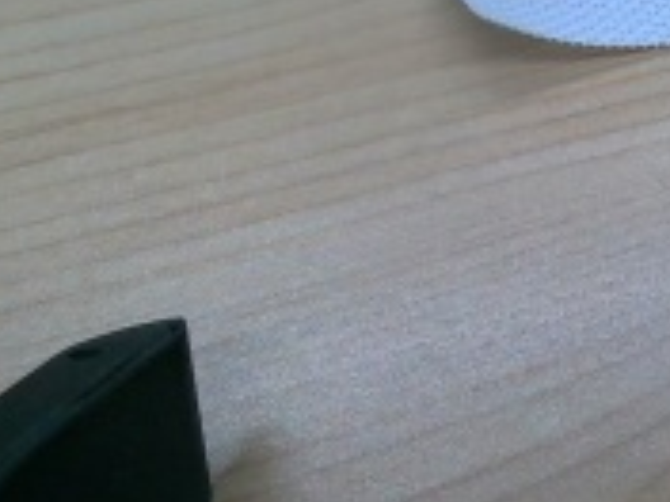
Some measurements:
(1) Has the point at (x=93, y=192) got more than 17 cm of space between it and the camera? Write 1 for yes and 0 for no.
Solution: 0
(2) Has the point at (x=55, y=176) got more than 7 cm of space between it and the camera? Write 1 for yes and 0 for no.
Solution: 1
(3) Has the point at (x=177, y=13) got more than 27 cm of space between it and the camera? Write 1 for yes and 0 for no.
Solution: 0
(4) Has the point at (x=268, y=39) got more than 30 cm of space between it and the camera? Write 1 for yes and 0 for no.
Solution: 0
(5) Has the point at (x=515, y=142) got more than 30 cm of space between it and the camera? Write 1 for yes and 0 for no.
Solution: 0
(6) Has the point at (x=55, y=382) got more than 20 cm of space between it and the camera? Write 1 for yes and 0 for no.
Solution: 0
